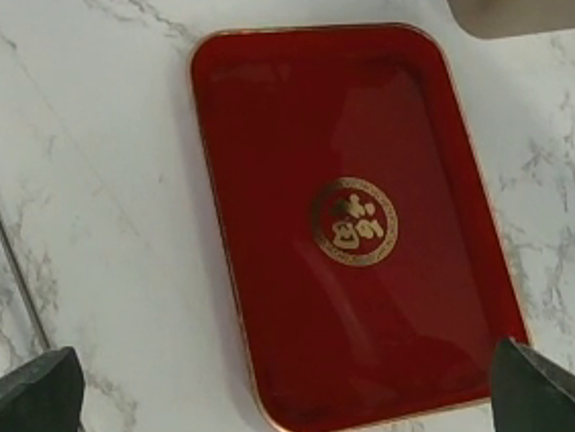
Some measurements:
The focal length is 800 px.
> teleop here, will the gold emblem at (353, 214) fit between the pads at 0.1 m open? True or false?
true
> What distance is the gold emblem at (353, 214) from the camera at? Tell me briefly.
The gold emblem at (353, 214) lies at roughly 0.474 m from the camera.
